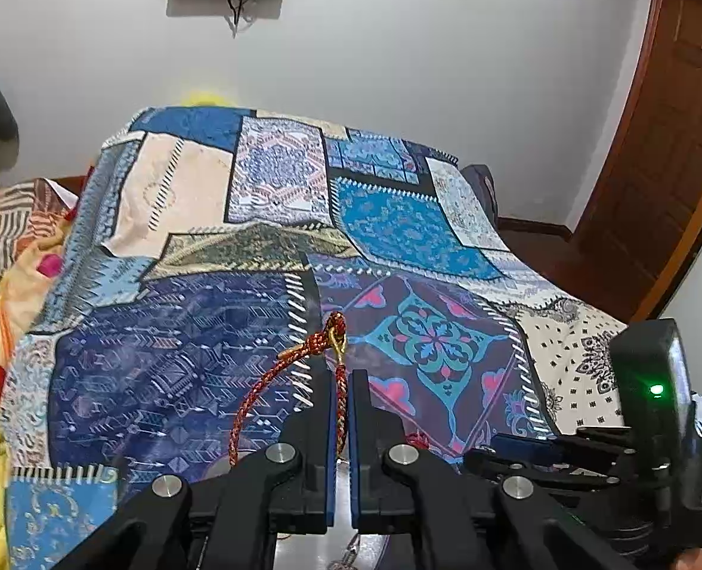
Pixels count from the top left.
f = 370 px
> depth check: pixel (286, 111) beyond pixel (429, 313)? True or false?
true
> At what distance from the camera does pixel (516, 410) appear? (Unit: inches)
10.9 inches
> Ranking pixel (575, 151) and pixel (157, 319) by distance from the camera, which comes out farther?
pixel (575, 151)
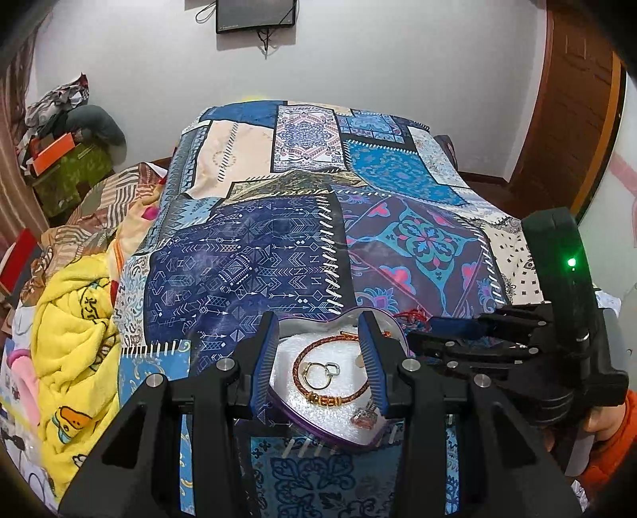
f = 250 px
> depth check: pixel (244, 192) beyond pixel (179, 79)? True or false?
false
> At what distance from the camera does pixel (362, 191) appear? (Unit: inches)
12.5 inches
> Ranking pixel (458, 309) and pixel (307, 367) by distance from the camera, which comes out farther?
pixel (458, 309)
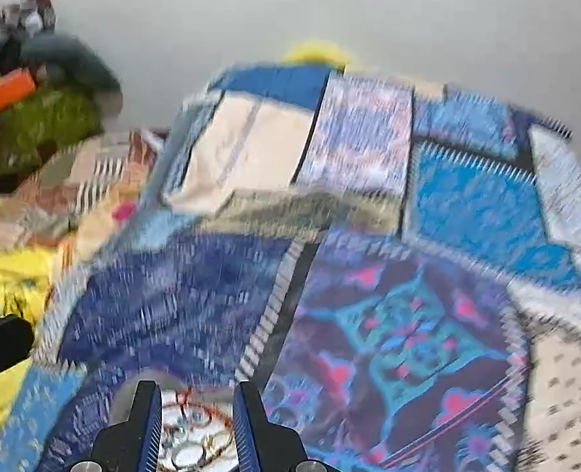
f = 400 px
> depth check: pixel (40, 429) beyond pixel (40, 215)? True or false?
false
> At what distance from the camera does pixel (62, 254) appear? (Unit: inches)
19.7 inches
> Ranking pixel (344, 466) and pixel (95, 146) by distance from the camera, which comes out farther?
pixel (95, 146)
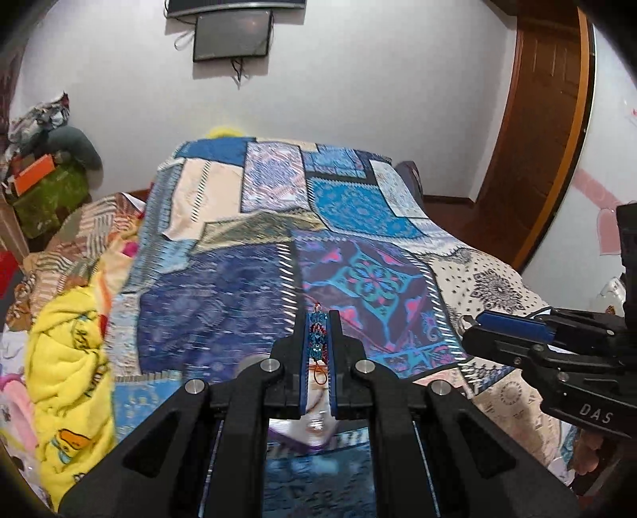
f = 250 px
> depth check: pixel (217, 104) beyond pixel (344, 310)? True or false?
true
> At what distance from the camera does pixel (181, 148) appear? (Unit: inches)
23.0 inches
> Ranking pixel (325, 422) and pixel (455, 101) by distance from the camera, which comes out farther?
pixel (455, 101)
